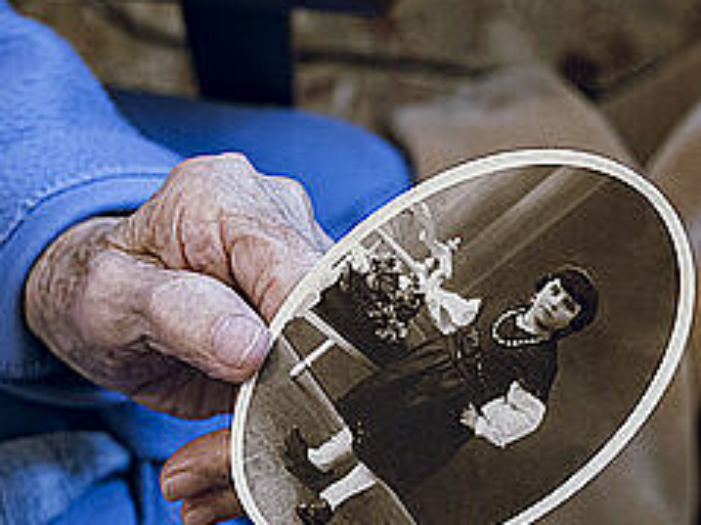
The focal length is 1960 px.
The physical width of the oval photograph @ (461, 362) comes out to 86 mm.
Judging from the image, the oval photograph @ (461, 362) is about 130 mm long.
